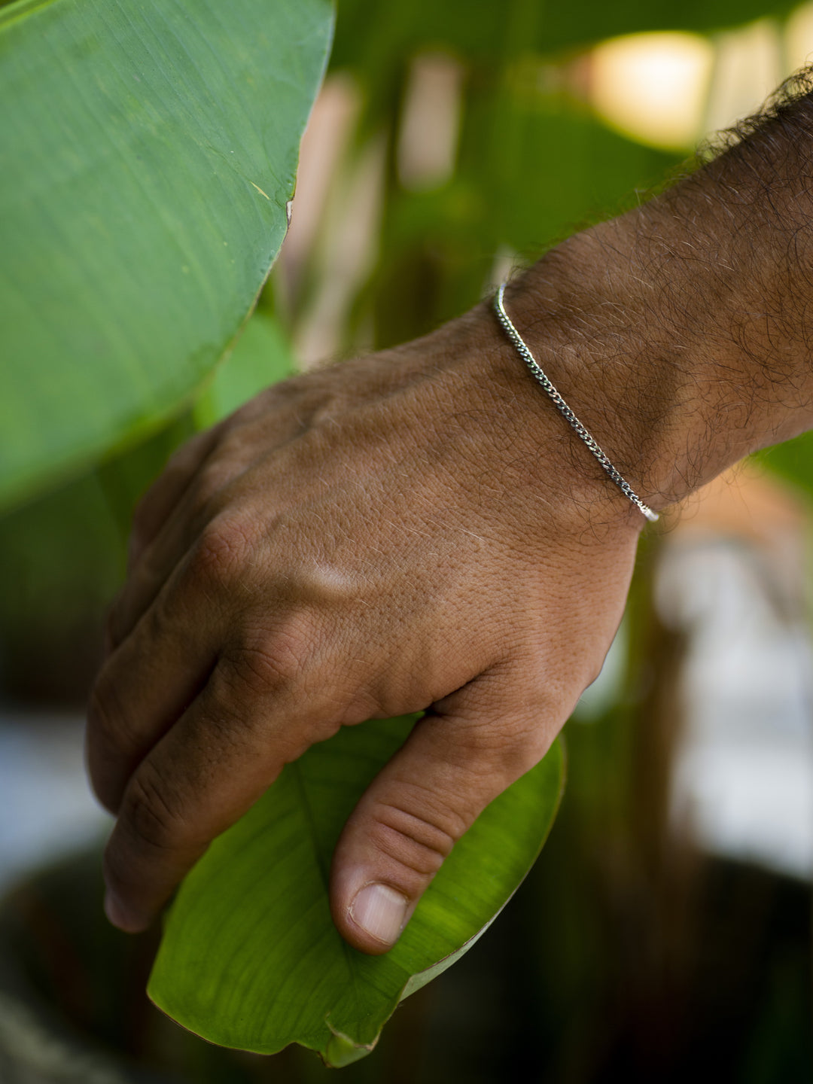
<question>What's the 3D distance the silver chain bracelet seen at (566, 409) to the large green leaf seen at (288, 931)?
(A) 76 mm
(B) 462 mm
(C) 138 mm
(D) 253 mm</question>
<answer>C</answer>
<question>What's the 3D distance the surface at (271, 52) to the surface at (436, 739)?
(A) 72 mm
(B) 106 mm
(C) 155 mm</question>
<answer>C</answer>
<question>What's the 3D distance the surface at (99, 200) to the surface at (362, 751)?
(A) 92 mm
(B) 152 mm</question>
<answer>B</answer>
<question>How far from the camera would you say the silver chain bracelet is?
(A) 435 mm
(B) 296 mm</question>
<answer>B</answer>
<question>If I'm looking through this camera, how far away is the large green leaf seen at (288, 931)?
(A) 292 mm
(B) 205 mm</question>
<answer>A</answer>
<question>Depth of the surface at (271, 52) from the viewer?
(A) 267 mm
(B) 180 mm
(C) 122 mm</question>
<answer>A</answer>
